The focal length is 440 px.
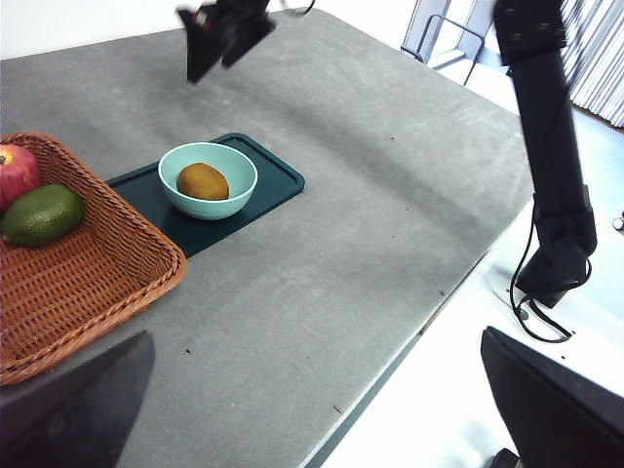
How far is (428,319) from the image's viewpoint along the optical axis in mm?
538

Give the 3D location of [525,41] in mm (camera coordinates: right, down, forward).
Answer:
(217, -205, 471)

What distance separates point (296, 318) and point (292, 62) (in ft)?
2.13

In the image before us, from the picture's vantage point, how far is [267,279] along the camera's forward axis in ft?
1.74

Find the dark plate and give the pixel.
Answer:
[258, 190]

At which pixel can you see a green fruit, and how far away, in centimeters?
(42, 215), 45.4 centimeters

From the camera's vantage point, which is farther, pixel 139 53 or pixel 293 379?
pixel 139 53

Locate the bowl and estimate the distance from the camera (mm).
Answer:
[207, 208], 539 mm

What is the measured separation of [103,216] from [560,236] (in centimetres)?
52.2

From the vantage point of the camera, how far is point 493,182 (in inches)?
30.97

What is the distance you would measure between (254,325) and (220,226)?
0.504 feet

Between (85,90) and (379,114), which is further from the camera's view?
(379,114)

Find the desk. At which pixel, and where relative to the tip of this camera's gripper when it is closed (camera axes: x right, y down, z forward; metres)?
[370, 224], offset (0.073, -0.044, 0.515)

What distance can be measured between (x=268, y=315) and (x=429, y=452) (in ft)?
0.69

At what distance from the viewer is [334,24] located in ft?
3.79

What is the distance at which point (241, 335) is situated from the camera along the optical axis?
0.47 meters

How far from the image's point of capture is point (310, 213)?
630 mm

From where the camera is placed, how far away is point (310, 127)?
78.8 centimetres

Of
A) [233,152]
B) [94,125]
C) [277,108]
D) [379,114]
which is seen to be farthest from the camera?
[379,114]

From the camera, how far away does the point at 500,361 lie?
0.11 meters

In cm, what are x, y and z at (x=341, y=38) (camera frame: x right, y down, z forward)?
(5.5, -48.8, 110.2)
